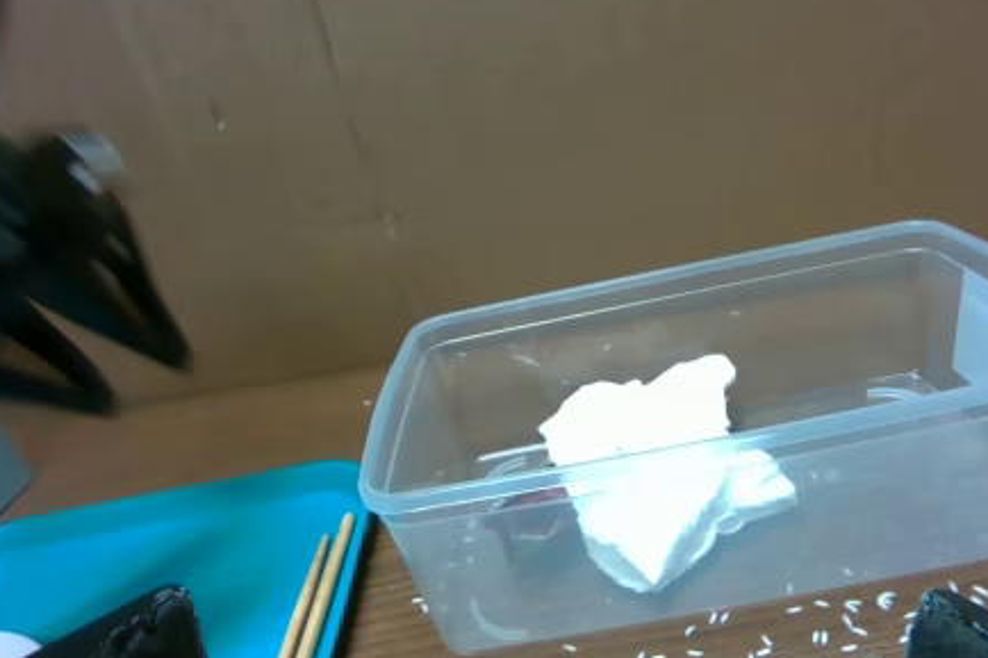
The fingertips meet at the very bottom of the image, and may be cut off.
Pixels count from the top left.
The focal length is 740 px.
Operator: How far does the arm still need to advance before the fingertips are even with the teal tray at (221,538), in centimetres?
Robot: around 29.5 cm
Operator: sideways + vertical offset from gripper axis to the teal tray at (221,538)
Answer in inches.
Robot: left 8.1 in, down 8.7 in
